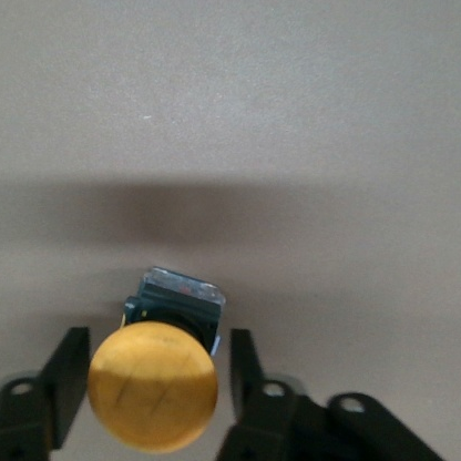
**Question:** What width must the gripper clear to close on the yellow button seen at (152, 380)? Report lengths in inches. Answer in JSON.
**Answer:** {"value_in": 1.5}

**Question:** Give me the range from the camera to the yellow button seen at (152, 380). Report lengths in inches. Answer in JSON.
**Answer:** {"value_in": 4.8}

